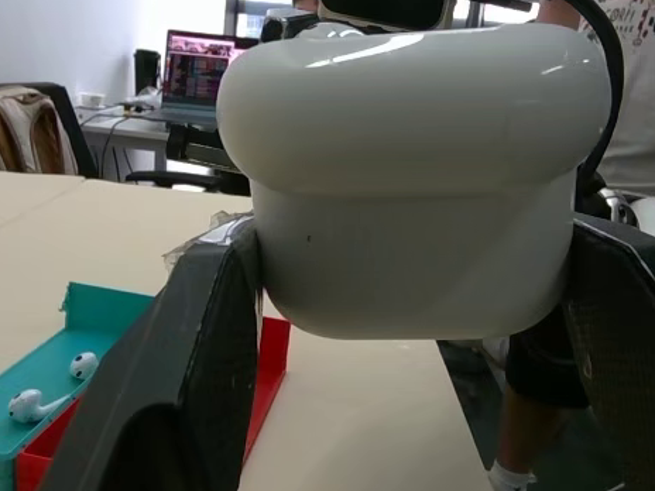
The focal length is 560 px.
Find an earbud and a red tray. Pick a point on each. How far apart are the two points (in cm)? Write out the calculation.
Earbud: at (26, 408), depth ≈ 26.4 cm
Red tray: at (31, 464), depth ≈ 21.4 cm
Offset across the image ≈ 3.1 cm
Depth offset = 26.4 - 21.4 = 5.0 cm
Distance = √(offset across the image² + depth offset²) = √(3.1² + 5.0²) = 5.9 cm
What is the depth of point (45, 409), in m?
0.273
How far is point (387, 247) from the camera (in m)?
0.087
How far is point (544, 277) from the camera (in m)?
0.088
